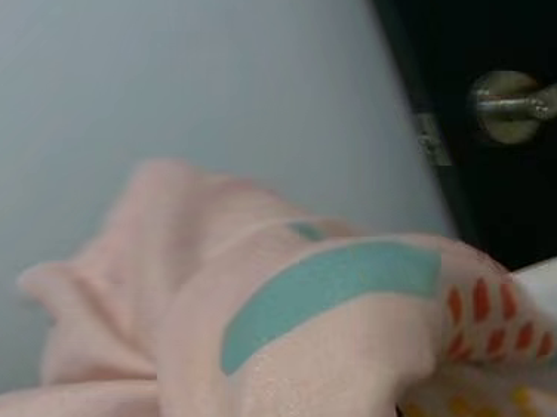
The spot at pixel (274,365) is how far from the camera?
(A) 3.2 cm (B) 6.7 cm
B
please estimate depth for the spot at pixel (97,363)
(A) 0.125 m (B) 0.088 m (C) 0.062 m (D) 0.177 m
A
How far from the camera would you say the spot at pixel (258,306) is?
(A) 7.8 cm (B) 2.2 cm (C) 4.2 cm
A
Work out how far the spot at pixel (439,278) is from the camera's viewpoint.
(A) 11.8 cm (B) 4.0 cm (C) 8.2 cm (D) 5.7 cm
C
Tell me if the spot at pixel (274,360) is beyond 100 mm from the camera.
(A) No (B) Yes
A
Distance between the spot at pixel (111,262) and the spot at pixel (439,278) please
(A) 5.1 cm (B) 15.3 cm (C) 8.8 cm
C
